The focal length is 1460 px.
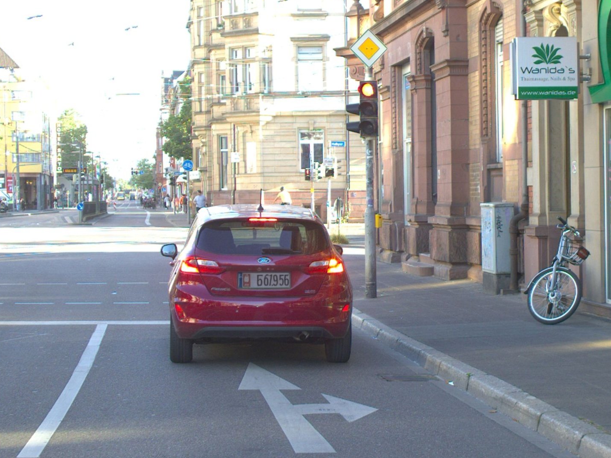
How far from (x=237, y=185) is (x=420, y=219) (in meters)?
50.1

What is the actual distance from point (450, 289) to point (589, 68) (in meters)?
6.09

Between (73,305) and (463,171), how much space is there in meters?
6.95

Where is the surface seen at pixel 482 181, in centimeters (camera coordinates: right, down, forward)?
(285, -76, 2352)

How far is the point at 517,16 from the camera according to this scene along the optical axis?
2104 cm

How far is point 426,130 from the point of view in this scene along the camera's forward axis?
26668 mm

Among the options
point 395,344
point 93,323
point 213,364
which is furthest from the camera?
point 93,323

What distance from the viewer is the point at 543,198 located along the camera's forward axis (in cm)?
1985

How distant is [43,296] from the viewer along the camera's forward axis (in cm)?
2176

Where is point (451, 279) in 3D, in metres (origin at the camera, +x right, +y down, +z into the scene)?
(2.37, 0.82, 23.68)

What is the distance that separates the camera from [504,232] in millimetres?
20360

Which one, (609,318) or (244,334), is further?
(609,318)

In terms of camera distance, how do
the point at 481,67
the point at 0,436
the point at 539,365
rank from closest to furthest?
the point at 0,436 → the point at 539,365 → the point at 481,67

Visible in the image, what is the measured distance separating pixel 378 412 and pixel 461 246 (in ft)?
42.7

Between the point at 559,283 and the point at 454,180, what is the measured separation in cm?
770

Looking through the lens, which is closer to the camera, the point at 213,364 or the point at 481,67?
the point at 213,364

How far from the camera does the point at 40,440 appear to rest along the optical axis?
9.18 metres

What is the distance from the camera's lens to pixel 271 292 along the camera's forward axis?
13.0 meters

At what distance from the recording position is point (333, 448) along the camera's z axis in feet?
29.6

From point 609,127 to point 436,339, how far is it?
343cm

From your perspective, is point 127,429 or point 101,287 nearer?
point 127,429

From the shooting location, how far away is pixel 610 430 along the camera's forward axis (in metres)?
9.00

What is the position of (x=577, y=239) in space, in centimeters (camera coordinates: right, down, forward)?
(302, 12, 1617)
